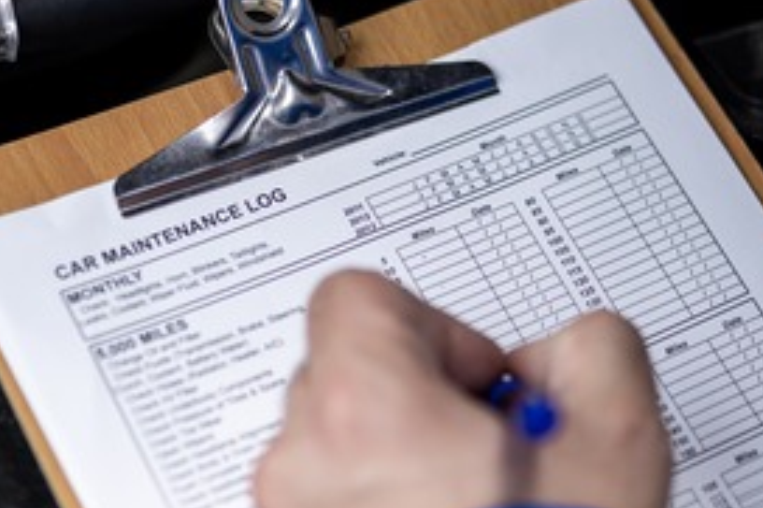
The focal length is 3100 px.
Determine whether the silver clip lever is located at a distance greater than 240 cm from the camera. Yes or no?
No.
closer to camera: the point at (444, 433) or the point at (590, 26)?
The point at (444, 433) sits closer.
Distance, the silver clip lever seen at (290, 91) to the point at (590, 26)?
Close to 10.6 cm.
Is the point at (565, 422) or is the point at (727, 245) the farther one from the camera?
I think the point at (727, 245).
